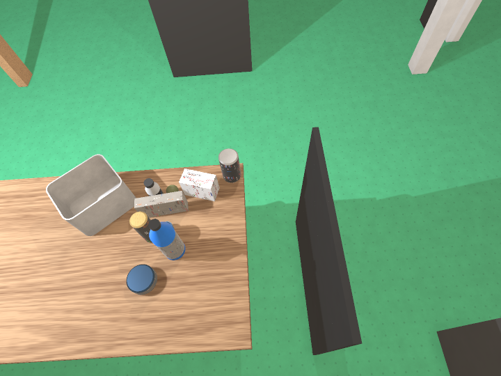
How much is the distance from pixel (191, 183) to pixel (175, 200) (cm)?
7.4
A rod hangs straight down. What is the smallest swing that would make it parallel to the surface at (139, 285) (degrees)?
90
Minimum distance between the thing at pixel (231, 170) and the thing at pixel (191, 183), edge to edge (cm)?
3.3
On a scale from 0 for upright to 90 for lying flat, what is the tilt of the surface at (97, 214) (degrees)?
0
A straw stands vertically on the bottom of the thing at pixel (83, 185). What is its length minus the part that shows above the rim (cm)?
13.0
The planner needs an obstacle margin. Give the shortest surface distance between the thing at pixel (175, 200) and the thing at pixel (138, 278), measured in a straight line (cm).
16.9
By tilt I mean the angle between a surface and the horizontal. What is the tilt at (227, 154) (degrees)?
0
